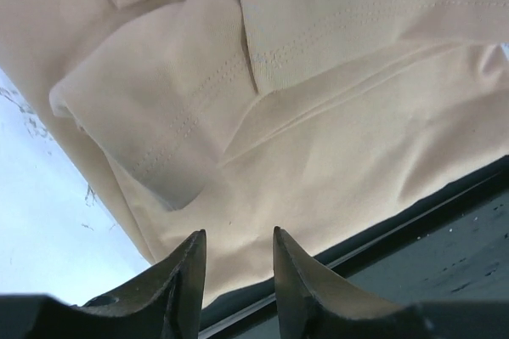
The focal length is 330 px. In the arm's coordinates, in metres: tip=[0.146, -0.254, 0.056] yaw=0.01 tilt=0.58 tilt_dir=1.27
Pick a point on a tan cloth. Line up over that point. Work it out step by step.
Tan cloth: pixel (243, 112)
Going straight down, the gripper lands at: (224, 206)
Gap right in the picture ≈ 0.007 m
Gap up in the picture ≈ 0.054 m
Picture right, in the arm's axes = (cos(yaw), sin(yaw)) = (cos(0.01), sin(0.01)) = (1.000, 0.010)
Picture up, in the arm's axes = (-sin(yaw), cos(yaw)) = (-0.010, 1.000)
Move = gap right × picture right + gap up × picture up = 0.007 × (1.000, 0.010) + 0.054 × (-0.010, 1.000) = (0.006, 0.054) m
Goal = tip + move = (0.146, -0.254) + (0.006, 0.054) = (0.152, -0.200) m
Distance to move = √(0.006² + 0.054²) = 0.054 m
Already lined up (within 0.02 m)? 0.054 ≥ 0.02, so no
